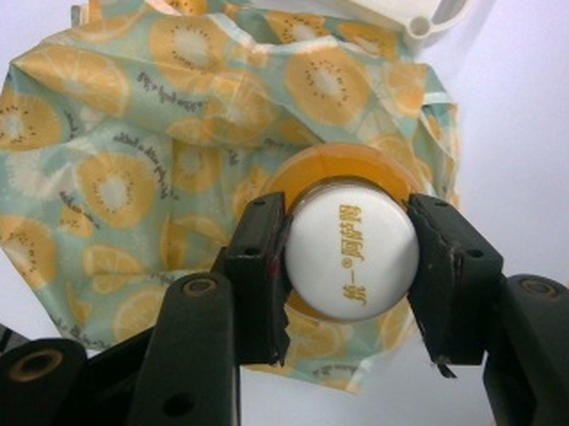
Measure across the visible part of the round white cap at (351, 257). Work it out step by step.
Actual size ≈ 3.4 cm
Opposite edges: (351, 183), (351, 320)
Apparent size = 320 - 183 = 137 px
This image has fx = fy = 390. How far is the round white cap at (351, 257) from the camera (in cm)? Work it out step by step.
Distance = focal length · actual size / apparent size = 390 · 3.4 / 137 = 9.7 cm
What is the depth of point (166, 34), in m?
0.211
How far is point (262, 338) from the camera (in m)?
0.080
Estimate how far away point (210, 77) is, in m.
0.217
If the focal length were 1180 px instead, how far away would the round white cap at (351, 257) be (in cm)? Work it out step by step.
Distance = focal length · actual size / apparent size = 1180 · 3.4 / 137 = 29.3 cm
